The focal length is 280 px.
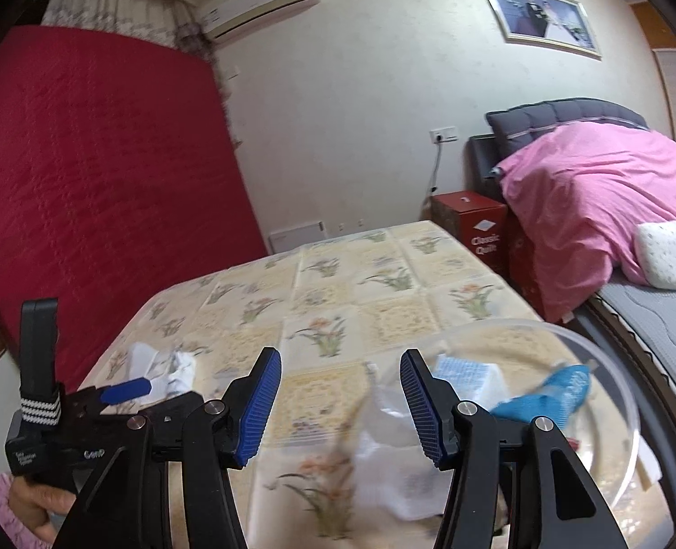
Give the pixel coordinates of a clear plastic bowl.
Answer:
(612, 429)

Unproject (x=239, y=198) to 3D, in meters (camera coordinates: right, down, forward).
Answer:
(-0.644, -0.501, 1.682)

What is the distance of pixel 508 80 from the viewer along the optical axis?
125.1 cm

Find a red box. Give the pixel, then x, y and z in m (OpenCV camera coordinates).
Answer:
(482, 229), at (0.718, -0.229, 1.233)

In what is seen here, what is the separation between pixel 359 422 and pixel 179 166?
1.357 m

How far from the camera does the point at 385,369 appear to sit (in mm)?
264

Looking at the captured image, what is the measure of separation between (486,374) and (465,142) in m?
1.764

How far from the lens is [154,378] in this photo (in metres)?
0.316

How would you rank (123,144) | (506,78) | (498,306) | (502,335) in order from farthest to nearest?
(506,78), (123,144), (498,306), (502,335)

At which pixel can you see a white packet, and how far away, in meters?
(467,372), 0.202 meters

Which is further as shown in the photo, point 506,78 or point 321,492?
point 506,78

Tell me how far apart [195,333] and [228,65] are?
197.7cm

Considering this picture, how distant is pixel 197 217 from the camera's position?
3.981 ft

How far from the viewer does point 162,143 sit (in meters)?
0.983

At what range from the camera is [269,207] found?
1.875 meters

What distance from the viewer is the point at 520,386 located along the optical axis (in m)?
0.192

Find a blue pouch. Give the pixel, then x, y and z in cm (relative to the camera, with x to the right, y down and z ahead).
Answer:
[545, 397], at (13.5, 7.9, 12.9)

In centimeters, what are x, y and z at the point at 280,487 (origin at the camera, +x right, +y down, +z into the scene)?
(-4.6, 16.9, 16.9)

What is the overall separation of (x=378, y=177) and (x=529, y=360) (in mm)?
1656

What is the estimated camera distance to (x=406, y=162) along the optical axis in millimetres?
1637

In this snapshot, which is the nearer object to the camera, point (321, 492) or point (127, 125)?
point (321, 492)

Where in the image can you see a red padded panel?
(91, 179)
